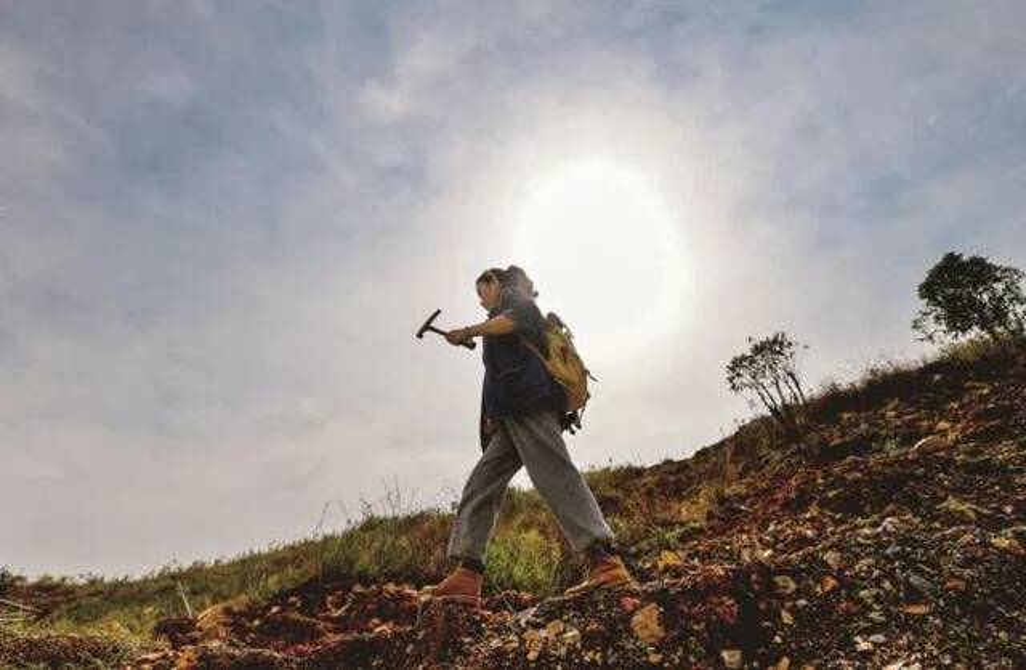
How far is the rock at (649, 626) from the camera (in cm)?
275.8
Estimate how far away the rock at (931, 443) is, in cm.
578.1
